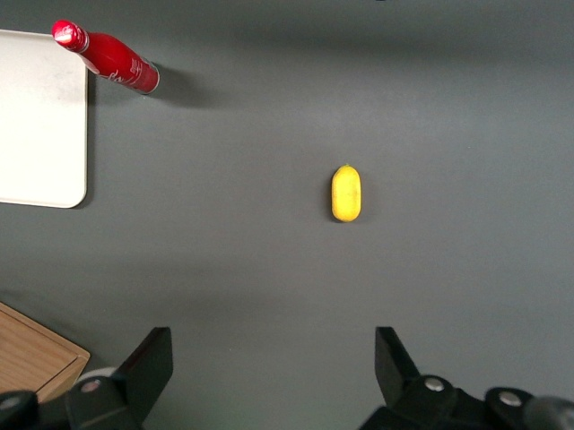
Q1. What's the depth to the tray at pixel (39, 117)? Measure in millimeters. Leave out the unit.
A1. 545

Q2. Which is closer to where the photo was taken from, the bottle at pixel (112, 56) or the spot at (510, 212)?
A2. bottle at pixel (112, 56)

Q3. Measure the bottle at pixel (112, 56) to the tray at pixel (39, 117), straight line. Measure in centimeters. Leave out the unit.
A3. 23.4

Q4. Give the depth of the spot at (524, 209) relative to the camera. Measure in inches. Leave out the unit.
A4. 22.6

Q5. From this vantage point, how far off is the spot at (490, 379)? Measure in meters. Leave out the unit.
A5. 0.614

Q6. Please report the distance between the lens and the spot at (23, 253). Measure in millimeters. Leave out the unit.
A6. 575

